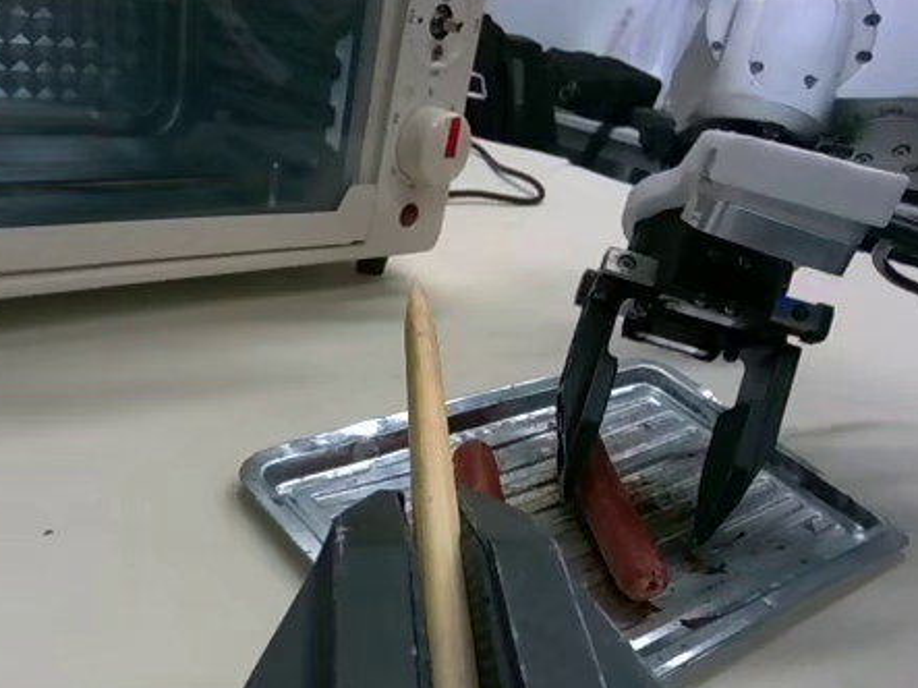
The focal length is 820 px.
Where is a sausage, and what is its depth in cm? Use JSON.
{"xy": [630, 556], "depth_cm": 27.6}
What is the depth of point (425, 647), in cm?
6.9
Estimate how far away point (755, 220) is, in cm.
25.1
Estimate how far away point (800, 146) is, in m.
0.286
